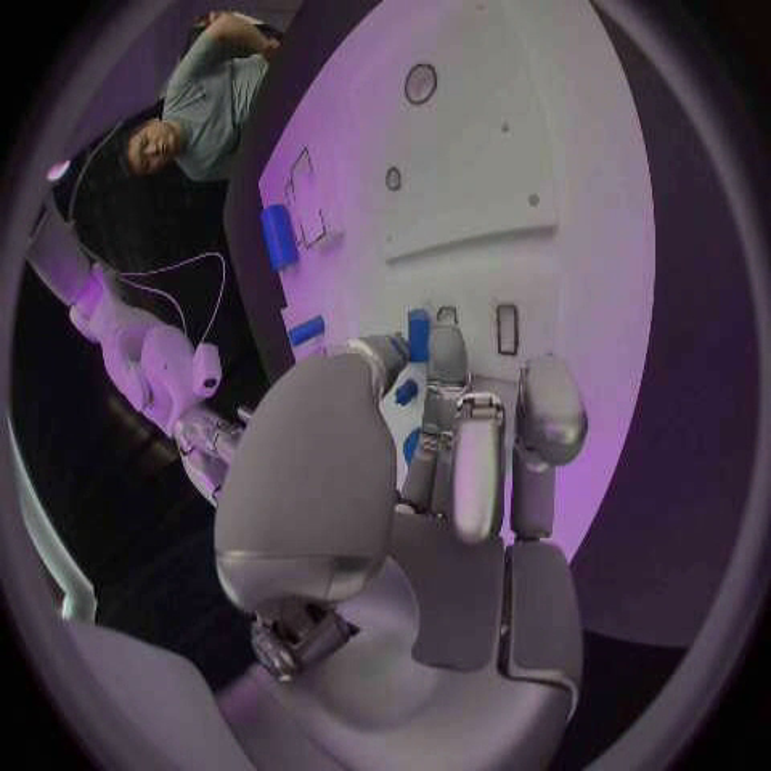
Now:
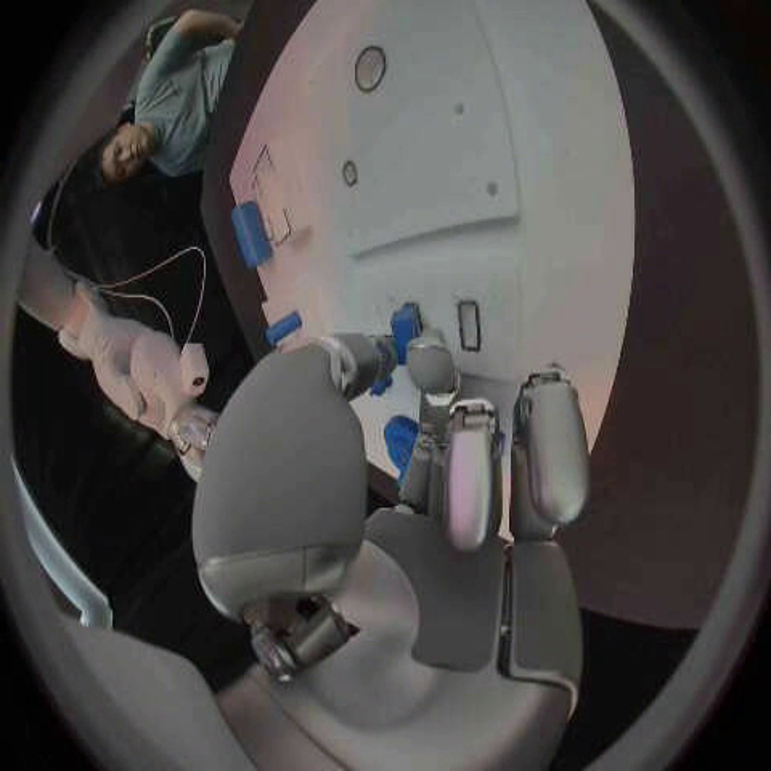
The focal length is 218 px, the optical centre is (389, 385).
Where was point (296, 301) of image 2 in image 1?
[321, 305]
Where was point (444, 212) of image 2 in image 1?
[487, 219]
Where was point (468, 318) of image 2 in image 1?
[506, 322]
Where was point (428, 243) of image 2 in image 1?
[468, 249]
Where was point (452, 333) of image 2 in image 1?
[489, 337]
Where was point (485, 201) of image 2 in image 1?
[527, 210]
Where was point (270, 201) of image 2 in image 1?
[305, 202]
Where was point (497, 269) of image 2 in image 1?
[534, 275]
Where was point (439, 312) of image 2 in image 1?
[476, 315]
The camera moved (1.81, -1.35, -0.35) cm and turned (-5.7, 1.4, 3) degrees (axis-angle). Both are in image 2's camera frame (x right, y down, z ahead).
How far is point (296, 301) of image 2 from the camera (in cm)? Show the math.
Match in image 1: (321, 305)
Lens distortion: too large to triangulate
Depth ≈ 22.5 cm
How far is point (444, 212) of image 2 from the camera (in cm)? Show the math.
Match in image 1: (487, 219)
Lens distortion: too large to triangulate
Depth ≈ 9.1 cm
